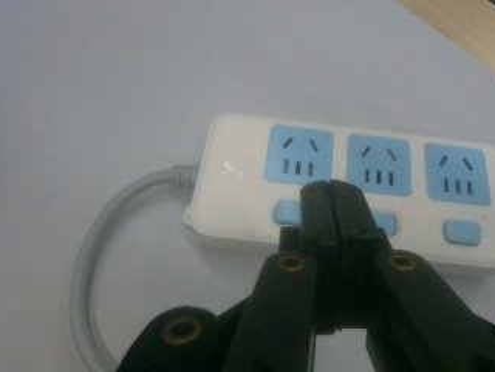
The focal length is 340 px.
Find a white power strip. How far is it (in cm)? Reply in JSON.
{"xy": [436, 185], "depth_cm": 17.5}
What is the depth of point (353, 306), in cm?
8.0
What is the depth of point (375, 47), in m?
0.254
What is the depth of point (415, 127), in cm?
22.7
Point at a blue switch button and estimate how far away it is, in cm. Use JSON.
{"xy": [463, 234], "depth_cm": 16.4}
